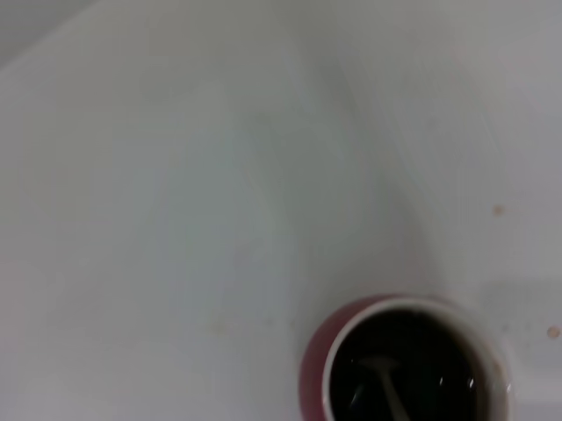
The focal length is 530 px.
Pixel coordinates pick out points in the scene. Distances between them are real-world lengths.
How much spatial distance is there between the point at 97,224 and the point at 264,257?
0.102 meters

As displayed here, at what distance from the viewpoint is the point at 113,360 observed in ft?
0.979

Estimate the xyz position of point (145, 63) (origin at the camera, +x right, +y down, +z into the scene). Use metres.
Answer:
(-0.092, -0.096, 0.348)

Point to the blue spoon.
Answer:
[386, 390]

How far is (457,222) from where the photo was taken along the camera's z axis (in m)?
0.325

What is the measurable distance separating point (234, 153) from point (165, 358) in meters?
0.129

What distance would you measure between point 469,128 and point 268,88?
131 mm

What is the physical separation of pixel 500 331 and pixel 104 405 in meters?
0.226

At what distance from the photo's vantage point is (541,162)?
0.337 metres

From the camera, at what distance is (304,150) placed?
0.334m

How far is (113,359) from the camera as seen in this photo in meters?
0.298

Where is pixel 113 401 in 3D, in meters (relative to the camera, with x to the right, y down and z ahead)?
(-0.094, 0.103, 0.292)

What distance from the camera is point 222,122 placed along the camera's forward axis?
0.338m

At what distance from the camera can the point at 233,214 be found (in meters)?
0.322

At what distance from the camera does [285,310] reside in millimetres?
308
